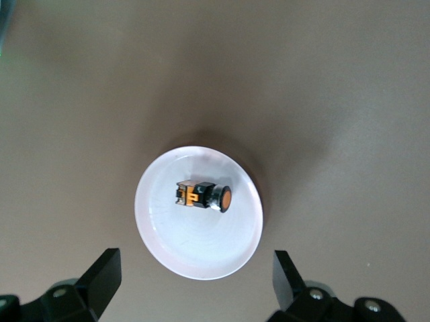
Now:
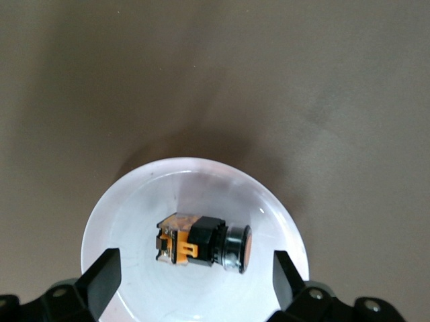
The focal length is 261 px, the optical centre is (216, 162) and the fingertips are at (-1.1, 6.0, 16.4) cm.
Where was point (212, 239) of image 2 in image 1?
[205, 191]
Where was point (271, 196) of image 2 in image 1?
[243, 171]
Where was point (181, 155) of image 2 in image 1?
[193, 144]
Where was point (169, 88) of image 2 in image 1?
[189, 105]
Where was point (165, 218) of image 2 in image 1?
[182, 181]
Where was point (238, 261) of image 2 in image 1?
[218, 204]
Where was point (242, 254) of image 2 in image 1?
[221, 200]
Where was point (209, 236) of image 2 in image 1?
[204, 189]
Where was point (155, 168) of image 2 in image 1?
[178, 152]
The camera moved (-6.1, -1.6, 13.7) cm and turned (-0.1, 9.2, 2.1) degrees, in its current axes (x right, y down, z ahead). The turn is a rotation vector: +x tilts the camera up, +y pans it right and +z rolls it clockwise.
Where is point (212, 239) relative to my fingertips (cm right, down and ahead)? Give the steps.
Match in image 1: (205, 191)
Lens distortion: small
Corrected for the turn = (205, 191) rotated by (0.1, -9.2, -2.1) degrees = (163, 192)
Disparity in x = 163 - 212 = -49 px
Pixels from centre = 163 - 216 = -53 px
Depth = (focal length · move right - pixels from centre · move ahead) / disparity = (261 · (-6.1) - (-53) · 13.7) / (-49) = (-1592.1 - (-726.1)) / (-49) = -866 / (-49) = 17.7 cm
Right of the camera = (x - centre x) · depth / focal length = (212 - 216) · 17.7 / 261 = -0.3 cm
Down from the camera = (y - centre y) · depth / focal length = (239 - 162) · 17.7 / 261 = 5.2 cm
From the fingertips = (right, down, depth) - fingertips = (-0.3, 5.2, 17.7) - (-1.1, 6.0, 16.4) = (0.8, -0.8, 1.3) cm
Between the fingers? maybe
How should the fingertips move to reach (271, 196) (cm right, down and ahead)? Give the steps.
Match in image 1: (243, 171)
Lens distortion: small
Corrected for the turn = (243, 171) rotated by (0.1, -9.2, -2.1) degrees = (201, 170)
Disparity in x = 201 - 271 = -70 px
Pixels from centre = 201 - 216 = -15 px
Depth = (focal length · move right - pixels from centre · move ahead) / disparity = (261 · (-6.1) - (-15) · 13.7) / (-70) = (-1592.1 - (-205.5)) / (-70) = -1386.6 / (-70) = 19.8 cm
Right of the camera = (x - centre x) · depth / focal length = (271 - 216) · 19.8 / 261 = 4.2 cm
Down from the camera = (y - centre y) · depth / focal length = (196 - 162) · 19.8 / 261 = 2.6 cm
From the fingertips = (right, down, depth) - fingertips = (4.2, 2.6, 19.8) - (-1.1, 6.0, 16.4) = (5.3, -3.4, 3.4) cm
Between the fingers? no
